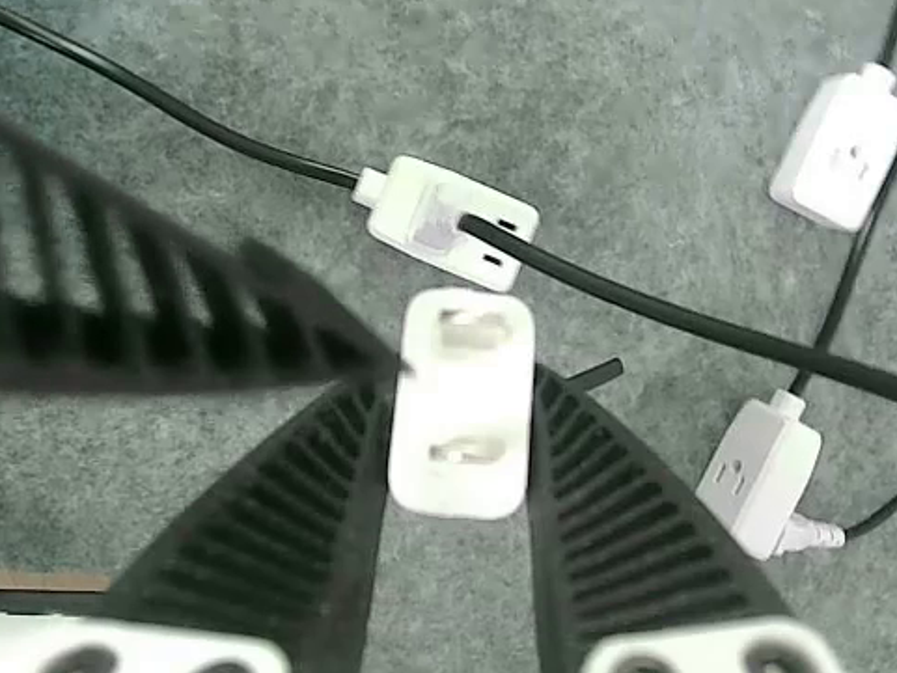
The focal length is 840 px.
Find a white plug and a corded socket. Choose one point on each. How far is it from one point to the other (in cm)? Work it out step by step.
White plug: at (840, 155), depth ≈ 29.4 cm
Corded socket: at (752, 485), depth ≈ 29.0 cm
Gap across the image ≈ 11.8 cm
Depth gap = 29.4 − 29.0 = 0.4 cm
Distance = √(gap across the image² + depth gap²) = √(11.8² + 0.4²) = 11.8 cm
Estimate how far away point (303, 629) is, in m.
0.080
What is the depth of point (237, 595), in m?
0.082
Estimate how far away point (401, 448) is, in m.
0.111
